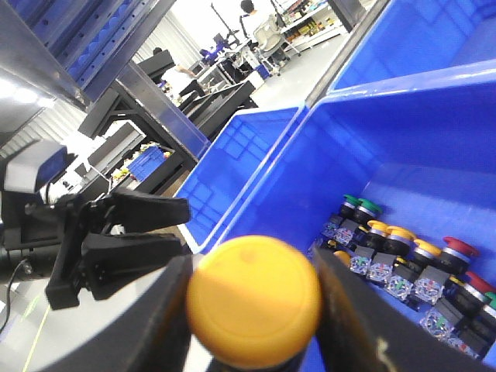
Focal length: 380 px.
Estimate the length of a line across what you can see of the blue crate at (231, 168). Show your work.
True span ≈ 31.7 cm
Opposite edges: (183, 234), (271, 111)
Apparent span = √((271 − 183)² + (234 − 111)²) = 151 px
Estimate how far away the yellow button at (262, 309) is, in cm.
10.2
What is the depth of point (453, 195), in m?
0.497
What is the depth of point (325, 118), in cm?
60.7
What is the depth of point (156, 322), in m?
0.078
